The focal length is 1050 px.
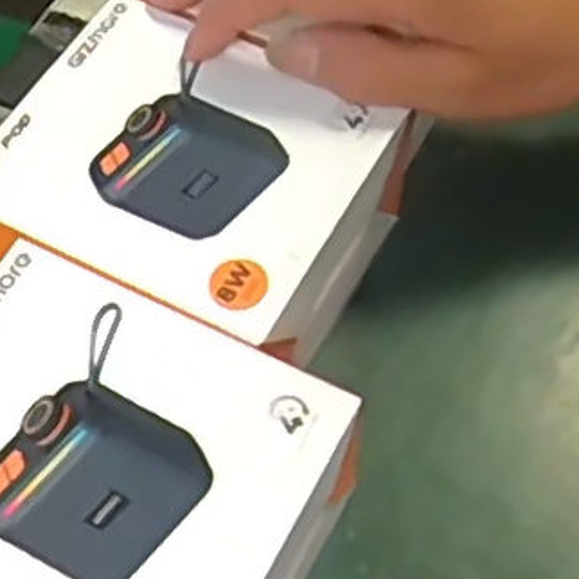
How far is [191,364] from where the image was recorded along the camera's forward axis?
283mm

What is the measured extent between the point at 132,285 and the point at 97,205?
0.03 m

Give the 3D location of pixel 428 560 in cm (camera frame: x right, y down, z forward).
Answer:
(4.1, 8.0, 32.0)

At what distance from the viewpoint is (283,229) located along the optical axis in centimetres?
30.3

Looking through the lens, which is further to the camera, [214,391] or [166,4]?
[166,4]

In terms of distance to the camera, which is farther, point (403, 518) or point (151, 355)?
point (403, 518)

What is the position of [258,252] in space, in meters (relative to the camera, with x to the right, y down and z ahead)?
(-0.009, -0.011, 0.299)

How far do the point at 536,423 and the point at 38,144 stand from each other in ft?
0.59

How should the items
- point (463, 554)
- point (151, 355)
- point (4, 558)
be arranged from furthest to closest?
point (463, 554) → point (151, 355) → point (4, 558)

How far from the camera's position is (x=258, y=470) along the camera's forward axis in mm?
265

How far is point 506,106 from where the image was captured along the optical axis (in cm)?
32.5

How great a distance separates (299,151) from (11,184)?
88 millimetres

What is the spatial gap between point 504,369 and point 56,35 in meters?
0.23

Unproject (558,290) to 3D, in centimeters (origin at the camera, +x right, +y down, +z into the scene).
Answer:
(9.2, 0.0, 37.4)

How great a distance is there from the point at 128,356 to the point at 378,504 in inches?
3.80

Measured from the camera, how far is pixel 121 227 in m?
0.30

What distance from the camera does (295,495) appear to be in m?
0.26

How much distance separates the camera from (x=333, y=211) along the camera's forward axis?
308 mm

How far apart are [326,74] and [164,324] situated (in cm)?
9.4

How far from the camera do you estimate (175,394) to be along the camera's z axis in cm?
27.8

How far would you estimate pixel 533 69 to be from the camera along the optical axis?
1.046ft

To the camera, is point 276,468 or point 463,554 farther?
point 463,554

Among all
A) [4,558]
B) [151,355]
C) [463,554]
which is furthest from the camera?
[463,554]
